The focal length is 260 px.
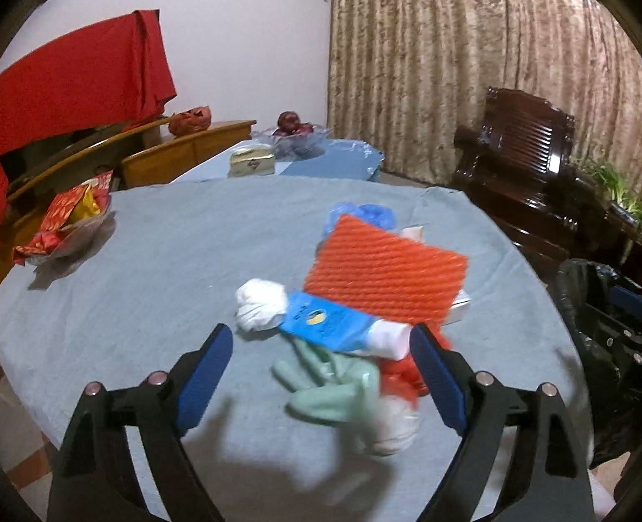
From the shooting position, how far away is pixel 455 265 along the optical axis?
0.635ft

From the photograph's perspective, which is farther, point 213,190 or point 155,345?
point 213,190

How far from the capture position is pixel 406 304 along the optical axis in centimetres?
21.1

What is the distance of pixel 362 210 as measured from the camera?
1.084 feet

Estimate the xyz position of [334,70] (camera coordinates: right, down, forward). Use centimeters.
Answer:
(12.8, -190.0, 202.8)

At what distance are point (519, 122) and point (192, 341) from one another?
2.030 metres

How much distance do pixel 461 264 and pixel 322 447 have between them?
182mm

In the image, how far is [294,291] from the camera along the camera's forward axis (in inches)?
10.53

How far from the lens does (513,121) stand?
46.38 inches

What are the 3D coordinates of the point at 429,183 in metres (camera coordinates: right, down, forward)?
(0.952, -0.679, 2.041)

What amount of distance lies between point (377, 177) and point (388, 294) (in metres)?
0.999

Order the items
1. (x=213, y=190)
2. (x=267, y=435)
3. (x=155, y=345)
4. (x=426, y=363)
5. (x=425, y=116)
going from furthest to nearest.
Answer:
(x=425, y=116), (x=213, y=190), (x=155, y=345), (x=267, y=435), (x=426, y=363)

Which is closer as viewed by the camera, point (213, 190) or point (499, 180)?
point (213, 190)

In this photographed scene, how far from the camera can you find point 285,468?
13.6cm

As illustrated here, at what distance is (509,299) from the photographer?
252 mm

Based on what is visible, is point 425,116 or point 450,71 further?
point 425,116

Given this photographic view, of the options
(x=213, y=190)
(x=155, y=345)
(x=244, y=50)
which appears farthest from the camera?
(x=244, y=50)

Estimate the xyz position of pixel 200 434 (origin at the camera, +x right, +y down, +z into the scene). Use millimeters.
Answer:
(-96, 137, 151)

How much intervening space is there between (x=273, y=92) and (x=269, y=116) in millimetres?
212

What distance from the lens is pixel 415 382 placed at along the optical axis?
6.59 inches

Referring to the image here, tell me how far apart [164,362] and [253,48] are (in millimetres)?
2127

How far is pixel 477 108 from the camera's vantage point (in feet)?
4.645

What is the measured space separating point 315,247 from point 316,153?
0.528 m
